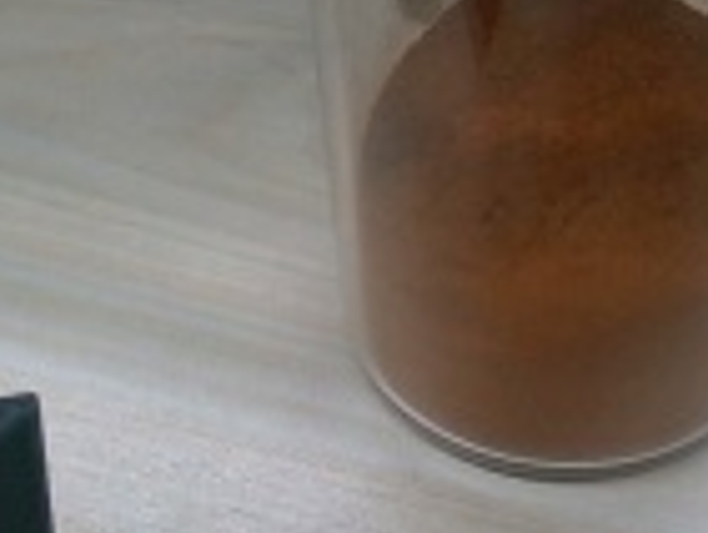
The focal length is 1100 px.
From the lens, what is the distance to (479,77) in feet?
0.398

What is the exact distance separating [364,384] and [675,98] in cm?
8.4

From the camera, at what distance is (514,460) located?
165 mm

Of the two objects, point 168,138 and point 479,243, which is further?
point 168,138

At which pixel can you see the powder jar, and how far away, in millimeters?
(595, 188), 125 millimeters

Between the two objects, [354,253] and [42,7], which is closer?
[354,253]

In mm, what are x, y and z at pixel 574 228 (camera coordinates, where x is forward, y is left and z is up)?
(130, -27, 4)

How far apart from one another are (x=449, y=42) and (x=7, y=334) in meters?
0.110

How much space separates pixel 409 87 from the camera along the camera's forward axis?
128mm

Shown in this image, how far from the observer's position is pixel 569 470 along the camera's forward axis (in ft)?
0.548

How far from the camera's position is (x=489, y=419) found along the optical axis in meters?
0.161

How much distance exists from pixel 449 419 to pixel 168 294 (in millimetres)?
62

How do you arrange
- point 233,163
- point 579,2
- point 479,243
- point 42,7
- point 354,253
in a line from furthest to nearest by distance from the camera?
point 42,7 > point 233,163 > point 354,253 > point 479,243 > point 579,2

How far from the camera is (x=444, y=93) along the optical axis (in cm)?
12.5

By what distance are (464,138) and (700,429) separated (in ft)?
0.213

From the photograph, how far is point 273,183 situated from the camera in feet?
0.725

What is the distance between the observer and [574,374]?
14.8 cm

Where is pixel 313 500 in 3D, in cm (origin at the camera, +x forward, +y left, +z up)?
(16.8, 0.6, -3.6)
